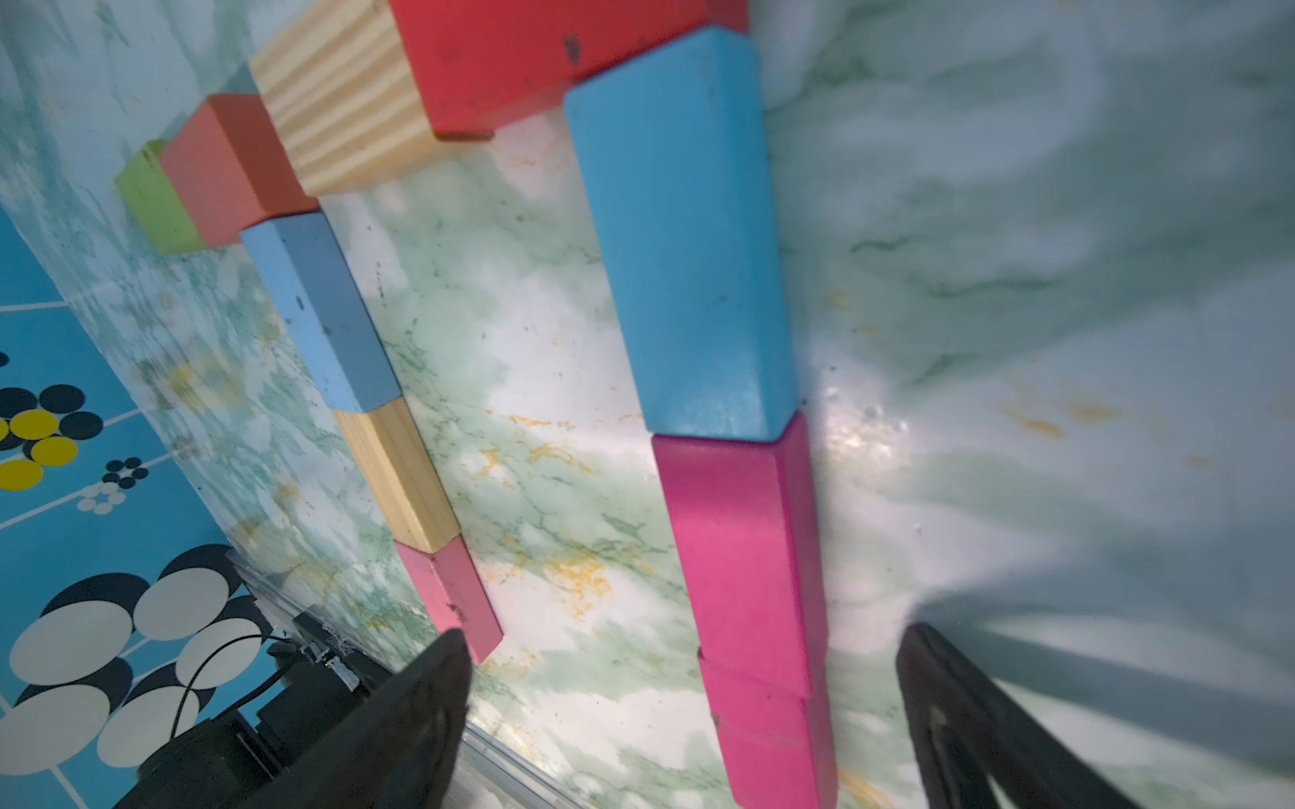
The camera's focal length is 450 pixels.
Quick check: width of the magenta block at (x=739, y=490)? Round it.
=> 0.03 meters
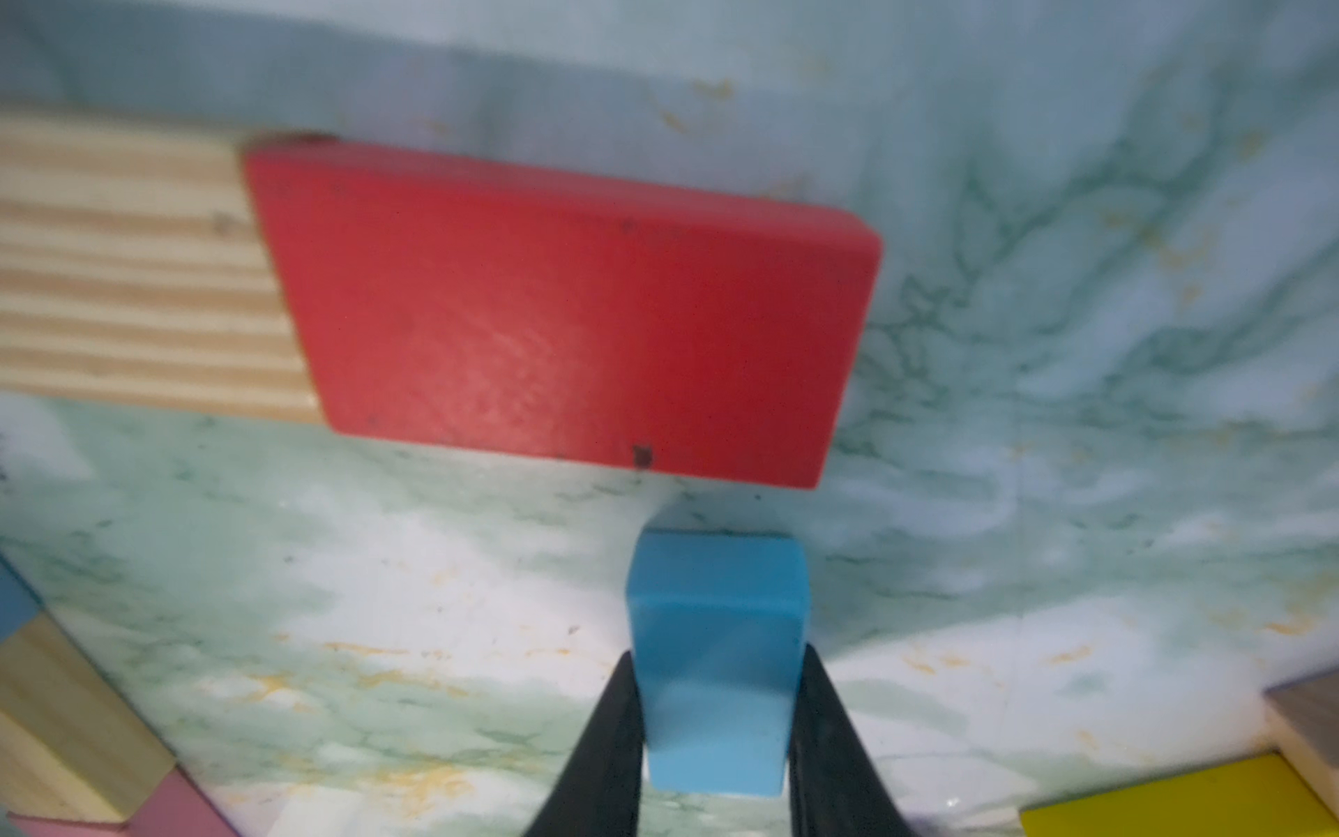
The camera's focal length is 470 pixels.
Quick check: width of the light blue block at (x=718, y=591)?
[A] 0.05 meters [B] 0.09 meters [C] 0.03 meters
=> C
